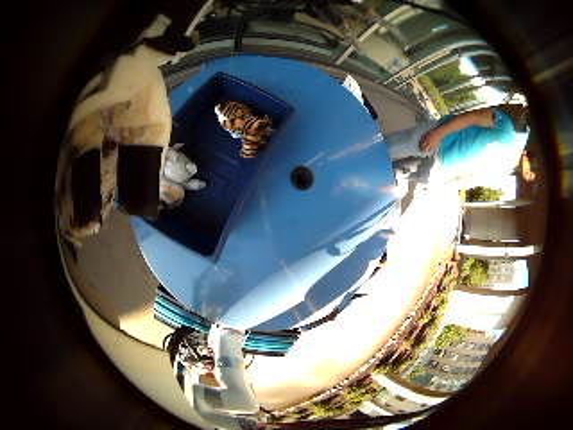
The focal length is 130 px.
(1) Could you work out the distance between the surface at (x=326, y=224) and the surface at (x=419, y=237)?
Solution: 3.185 metres
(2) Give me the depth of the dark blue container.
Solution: 0.310 metres
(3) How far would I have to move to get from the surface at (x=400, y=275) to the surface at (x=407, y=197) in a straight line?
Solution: 1.439 metres
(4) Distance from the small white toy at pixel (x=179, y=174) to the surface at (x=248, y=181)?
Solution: 0.161 metres
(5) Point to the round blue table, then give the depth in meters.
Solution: (x=332, y=224), 0.438 metres
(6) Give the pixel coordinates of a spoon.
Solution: No spoon in view, so I can't say.
